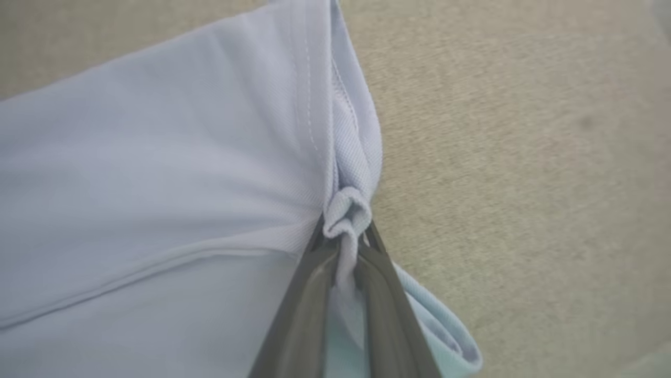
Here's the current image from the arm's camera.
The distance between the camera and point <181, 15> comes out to 0.129 m.
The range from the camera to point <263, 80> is 0.122 m.
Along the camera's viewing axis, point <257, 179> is 0.122 m out.
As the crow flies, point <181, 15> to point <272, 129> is 0.078 m.
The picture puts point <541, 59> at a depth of 0.128 m.
